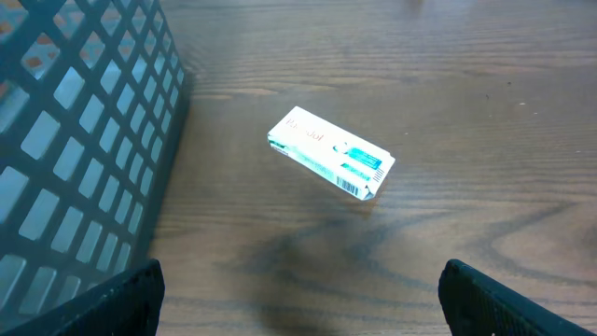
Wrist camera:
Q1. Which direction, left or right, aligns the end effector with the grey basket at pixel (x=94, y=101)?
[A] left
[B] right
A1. A

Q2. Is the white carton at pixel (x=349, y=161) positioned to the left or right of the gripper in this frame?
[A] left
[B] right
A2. B

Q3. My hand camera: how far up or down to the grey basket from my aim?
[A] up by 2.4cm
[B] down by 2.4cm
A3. A

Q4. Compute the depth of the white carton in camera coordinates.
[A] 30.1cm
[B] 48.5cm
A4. A

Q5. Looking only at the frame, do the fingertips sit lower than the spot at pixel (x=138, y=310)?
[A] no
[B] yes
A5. A

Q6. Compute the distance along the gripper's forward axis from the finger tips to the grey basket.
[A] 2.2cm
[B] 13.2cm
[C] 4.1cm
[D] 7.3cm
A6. B

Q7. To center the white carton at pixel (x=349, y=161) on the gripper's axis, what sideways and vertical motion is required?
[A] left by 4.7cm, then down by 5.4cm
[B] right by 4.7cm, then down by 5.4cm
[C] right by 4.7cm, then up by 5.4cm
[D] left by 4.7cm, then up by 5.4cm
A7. B

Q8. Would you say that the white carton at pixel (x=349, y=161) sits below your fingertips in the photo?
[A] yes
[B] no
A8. B

